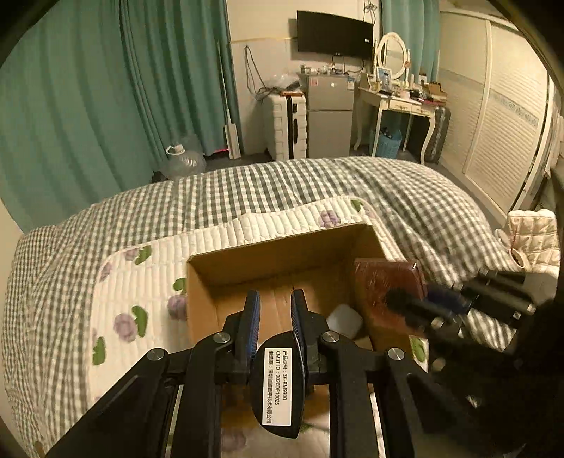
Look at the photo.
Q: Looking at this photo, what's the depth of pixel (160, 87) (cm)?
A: 138.1
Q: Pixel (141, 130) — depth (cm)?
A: 154.3
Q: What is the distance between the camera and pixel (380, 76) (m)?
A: 1.331
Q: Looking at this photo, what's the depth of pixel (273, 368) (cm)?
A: 7.3
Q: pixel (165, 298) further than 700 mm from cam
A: no
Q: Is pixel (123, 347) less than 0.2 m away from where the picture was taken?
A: no
